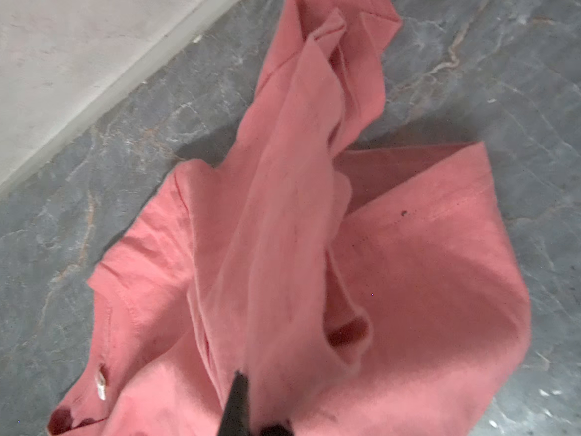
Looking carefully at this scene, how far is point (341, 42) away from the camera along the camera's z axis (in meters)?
0.199

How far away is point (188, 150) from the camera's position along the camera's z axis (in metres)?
0.269

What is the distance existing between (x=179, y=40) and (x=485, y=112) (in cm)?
23.0

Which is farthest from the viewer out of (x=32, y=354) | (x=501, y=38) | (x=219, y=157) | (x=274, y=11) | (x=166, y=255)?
(x=32, y=354)

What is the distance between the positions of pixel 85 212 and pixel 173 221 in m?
0.123

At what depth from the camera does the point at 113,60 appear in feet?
0.949

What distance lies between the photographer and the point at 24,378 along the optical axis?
40.0cm

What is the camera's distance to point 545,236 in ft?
0.622

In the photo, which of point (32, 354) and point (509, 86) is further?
point (32, 354)

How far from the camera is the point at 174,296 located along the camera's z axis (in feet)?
0.933

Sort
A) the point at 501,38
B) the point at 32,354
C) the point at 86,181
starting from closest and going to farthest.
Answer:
the point at 501,38, the point at 86,181, the point at 32,354

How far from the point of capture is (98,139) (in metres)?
0.309

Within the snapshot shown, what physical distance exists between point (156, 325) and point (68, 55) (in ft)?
0.763

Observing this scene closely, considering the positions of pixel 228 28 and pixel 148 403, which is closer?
pixel 228 28

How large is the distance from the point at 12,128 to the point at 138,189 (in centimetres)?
16.4

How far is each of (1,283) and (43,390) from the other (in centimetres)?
14.0

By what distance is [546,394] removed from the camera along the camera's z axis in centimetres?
19.8

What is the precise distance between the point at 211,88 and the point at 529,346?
10.14 inches

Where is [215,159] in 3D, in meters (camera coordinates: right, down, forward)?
(-0.061, -0.044, 0.260)

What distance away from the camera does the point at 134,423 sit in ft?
0.947

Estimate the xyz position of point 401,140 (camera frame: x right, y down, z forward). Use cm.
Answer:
(6.6, -4.5, 20.9)

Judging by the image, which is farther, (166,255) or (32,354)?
(32,354)

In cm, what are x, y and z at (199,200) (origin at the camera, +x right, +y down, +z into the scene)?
(-6.6, -1.2, 23.2)
